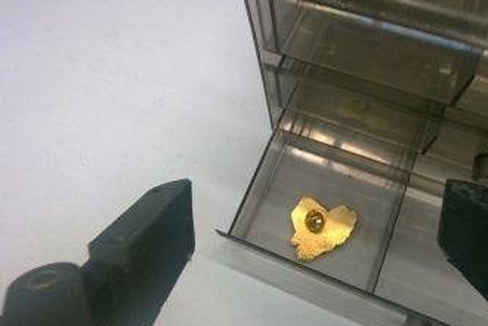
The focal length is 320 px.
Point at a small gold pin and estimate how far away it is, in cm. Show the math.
Location: (323, 225)
Opposite edges: (295, 226), (347, 237)
Apparent span = √((347 - 295)² + (237 - 226)²) = 53 px
Real span ≈ 2.9 cm
Distance = focal length × real span / apparent span = 320 × 2.9 / 53 = 17.5 cm
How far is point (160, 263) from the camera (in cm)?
7.3
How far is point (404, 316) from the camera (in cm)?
16.0
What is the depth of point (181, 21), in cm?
24.3
